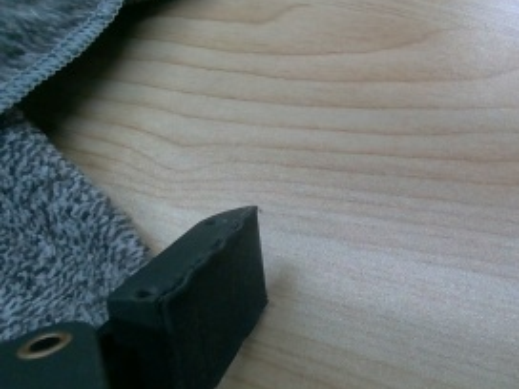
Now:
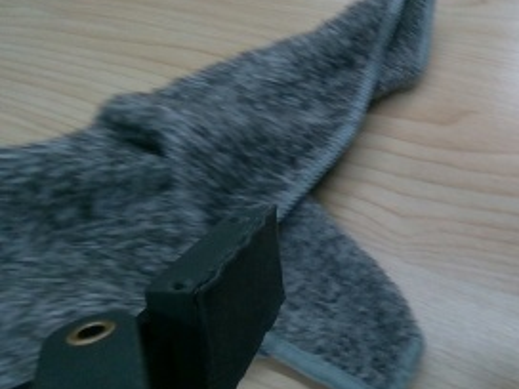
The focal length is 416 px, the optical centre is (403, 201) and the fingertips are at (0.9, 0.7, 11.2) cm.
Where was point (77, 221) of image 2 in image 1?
out of view
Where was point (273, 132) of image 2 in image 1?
out of view
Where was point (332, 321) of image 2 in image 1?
[36, 299]
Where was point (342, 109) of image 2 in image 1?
[86, 1]
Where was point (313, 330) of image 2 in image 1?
[5, 316]
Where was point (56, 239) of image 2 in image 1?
out of view
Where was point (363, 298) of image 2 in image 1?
[83, 262]
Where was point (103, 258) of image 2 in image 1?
out of view
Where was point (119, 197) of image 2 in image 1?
out of view
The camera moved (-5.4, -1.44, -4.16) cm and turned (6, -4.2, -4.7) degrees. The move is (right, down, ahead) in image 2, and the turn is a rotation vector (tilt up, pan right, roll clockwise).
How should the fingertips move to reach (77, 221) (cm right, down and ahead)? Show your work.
In image 1: out of view, so can't triangulate
Estimated depth: about 14.6 cm
Right of the camera: about -11.6 cm
Down from the camera: about 0.7 cm
Offset = (right, down, depth) - fingertips = (-11.6, 0.7, 14.6) - (0.9, 0.7, 11.2) = (-12.5, 0.0, 3.4) cm
Between the fingers? no
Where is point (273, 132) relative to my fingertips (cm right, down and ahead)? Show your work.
In image 1: out of view, so can't triangulate
Estimated depth: about 15.3 cm
Right of the camera = (x - centre x) * depth / focal length = (273 - 403) * 15.3 / 416 = -4.8 cm
Down from the camera = (y - centre y) * depth / focal length = (132 - 201) * 15.3 / 416 = -2.5 cm
Offset = (right, down, depth) - fingertips = (-4.8, -2.5, 15.3) - (0.9, 0.7, 11.2) = (-5.7, -3.2, 4.1) cm
Between the fingers? no
